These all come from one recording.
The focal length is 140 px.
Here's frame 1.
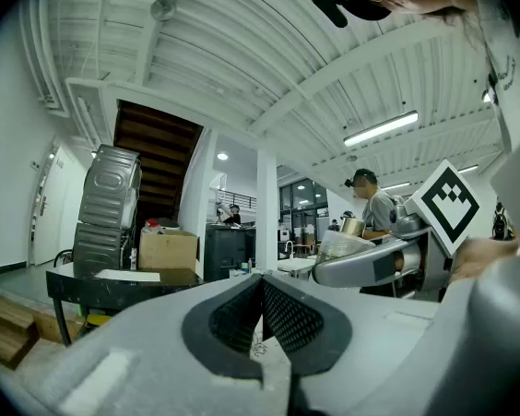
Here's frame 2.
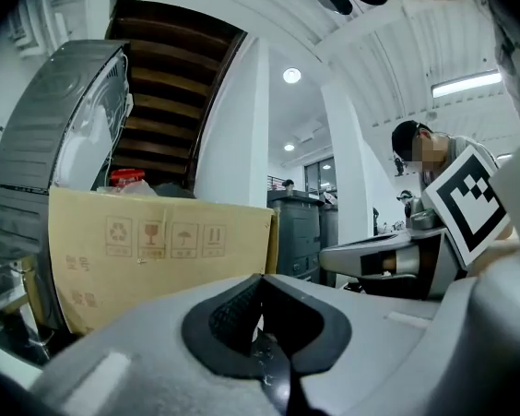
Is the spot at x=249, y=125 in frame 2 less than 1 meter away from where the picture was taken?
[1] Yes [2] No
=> [1]
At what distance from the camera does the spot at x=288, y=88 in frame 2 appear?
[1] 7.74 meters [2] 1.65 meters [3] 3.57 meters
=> [3]
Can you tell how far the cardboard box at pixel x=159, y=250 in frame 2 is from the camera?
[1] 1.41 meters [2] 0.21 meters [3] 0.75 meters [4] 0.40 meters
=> [2]
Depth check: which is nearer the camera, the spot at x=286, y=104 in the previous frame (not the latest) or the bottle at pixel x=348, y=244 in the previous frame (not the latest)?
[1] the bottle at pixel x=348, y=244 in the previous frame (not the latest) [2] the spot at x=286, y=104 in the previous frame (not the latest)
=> [1]
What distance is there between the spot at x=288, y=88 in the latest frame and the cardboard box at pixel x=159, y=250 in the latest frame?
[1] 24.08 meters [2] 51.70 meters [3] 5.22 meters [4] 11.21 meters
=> [3]
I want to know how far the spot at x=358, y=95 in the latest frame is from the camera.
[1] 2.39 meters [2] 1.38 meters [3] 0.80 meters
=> [2]
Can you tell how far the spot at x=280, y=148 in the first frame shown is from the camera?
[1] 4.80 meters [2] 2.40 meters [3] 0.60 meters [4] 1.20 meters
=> [2]
